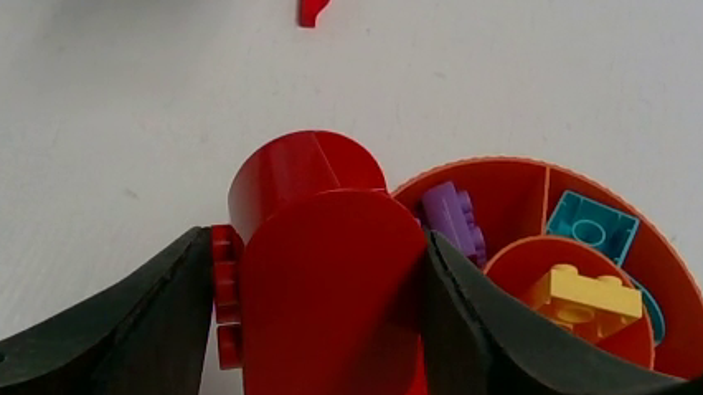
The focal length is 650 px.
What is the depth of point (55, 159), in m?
0.333
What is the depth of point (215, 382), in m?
0.297
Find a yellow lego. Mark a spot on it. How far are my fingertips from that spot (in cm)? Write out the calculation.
Where the fingertips would meet: at (317, 247), depth ~ 14.9 cm
Yellow lego: at (588, 306), depth ~ 21.1 cm
Ahead = object depth - fingertip depth = 21.1 - 14.9 = 6.2 cm
Right of the fingertips ~ 8.6 cm
Down from the fingertips ~ 2.7 cm
Total distance = sqrt(ahead**2 + right**2 + down**2) = sqrt(6.2**2 + 8.6**2 + 2.7**2) = 10.9 cm
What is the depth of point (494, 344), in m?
0.085
